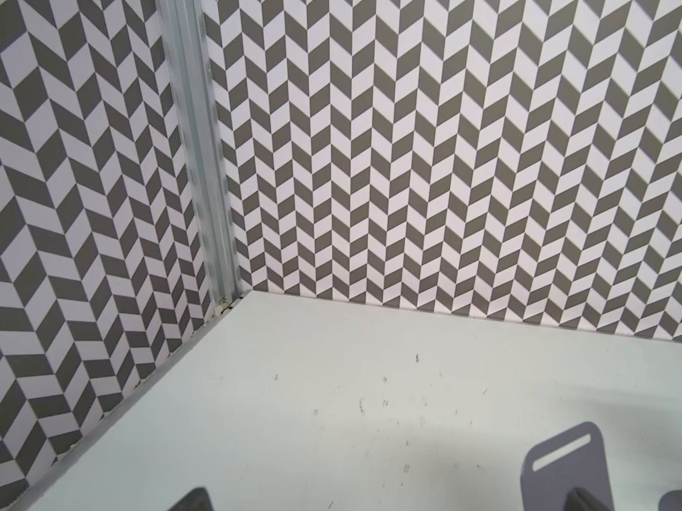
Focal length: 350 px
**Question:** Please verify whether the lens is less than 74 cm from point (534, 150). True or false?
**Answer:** True

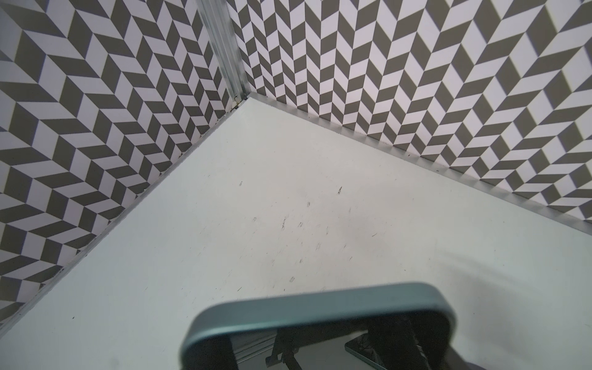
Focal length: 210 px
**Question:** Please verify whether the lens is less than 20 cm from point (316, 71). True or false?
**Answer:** False

